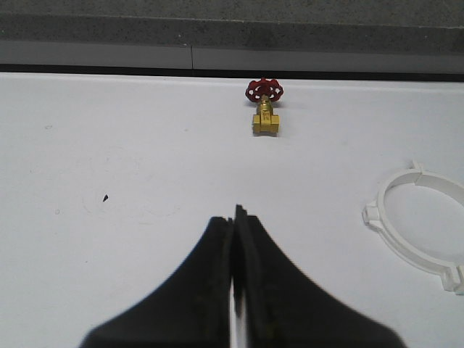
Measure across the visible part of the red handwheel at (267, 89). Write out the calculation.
Physical size ≈ 5.0 cm
Edge pixels: (245, 90), (282, 89)
Size in the image = √((282 - 245)² + (90 - 89)²) = 37 px
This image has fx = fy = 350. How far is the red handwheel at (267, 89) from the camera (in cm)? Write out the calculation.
Distance from the camera = focal length × physical size / size in the image = 350 × 5.0 / 37 = 47.3 cm
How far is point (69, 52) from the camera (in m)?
0.53
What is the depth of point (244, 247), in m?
0.10
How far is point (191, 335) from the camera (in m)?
0.06
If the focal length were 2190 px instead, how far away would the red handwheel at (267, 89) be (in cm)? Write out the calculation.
Distance from the camera = focal length × physical size / size in the image = 2190 × 5.0 / 37 = 295.9 cm
